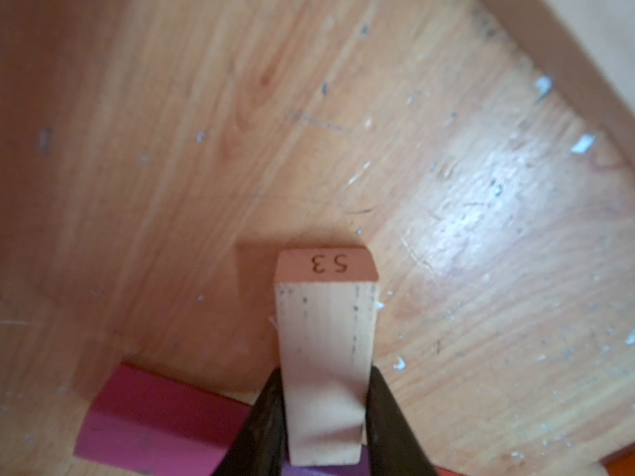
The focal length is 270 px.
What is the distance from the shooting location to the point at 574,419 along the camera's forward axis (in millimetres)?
110

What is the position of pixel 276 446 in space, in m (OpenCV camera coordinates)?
(-0.012, 0.058, 0.082)

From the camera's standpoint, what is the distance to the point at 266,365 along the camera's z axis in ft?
0.306

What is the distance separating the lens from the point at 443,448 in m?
0.118

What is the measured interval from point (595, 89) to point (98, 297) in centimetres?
13.1

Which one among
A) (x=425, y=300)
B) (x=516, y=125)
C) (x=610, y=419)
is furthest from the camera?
(x=610, y=419)

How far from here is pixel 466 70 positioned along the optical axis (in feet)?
0.180

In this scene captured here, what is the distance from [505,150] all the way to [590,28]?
0.076 ft

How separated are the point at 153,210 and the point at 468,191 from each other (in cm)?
8.0

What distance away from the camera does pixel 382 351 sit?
0.297 ft

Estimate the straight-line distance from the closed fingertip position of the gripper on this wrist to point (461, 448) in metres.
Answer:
0.076

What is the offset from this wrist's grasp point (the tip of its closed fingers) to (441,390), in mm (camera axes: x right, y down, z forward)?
(44, 6, 3)

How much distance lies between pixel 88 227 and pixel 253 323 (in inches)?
1.96

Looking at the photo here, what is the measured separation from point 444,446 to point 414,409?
1.21 inches

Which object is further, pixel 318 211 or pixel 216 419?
pixel 216 419

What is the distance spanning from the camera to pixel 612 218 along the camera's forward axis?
7.0cm

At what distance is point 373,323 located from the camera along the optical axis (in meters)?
0.070

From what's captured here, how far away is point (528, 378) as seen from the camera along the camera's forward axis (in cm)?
9.8

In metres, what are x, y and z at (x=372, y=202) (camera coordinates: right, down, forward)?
(0.014, -0.009, 0.067)

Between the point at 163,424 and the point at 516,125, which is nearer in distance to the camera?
the point at 516,125

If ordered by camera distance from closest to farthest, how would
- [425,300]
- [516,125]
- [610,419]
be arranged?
1. [516,125]
2. [425,300]
3. [610,419]

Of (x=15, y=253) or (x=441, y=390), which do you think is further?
(x=441, y=390)

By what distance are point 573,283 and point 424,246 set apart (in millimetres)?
50

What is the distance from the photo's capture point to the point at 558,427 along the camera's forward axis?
0.113 metres

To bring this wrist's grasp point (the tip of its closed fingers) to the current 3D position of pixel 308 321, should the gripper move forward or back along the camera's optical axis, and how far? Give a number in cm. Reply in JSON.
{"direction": "back", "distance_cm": 2.8}

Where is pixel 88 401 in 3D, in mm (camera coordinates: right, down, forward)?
(-84, 56, 102)

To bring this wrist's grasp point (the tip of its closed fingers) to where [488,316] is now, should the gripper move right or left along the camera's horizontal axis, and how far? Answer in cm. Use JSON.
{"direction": "right", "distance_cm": 5.2}
